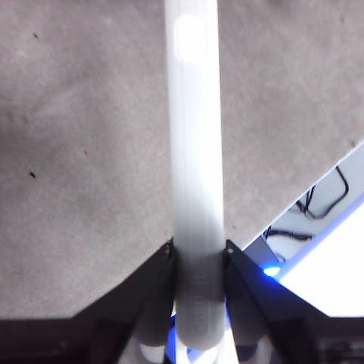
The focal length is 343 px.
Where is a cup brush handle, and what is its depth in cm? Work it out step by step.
Position in the image: (195, 152)
Edges: (172, 182), (222, 180)
Size in the image = √((222 − 172)² + (182 − 180)²) = 50 px
Physical size ≈ 1.7 cm
Depth = focal length × physical size / size in the image = 343 × 1.7 / 50 = 11.7 cm
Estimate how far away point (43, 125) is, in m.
0.276
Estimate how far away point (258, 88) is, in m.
0.357
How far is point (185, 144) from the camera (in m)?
0.113
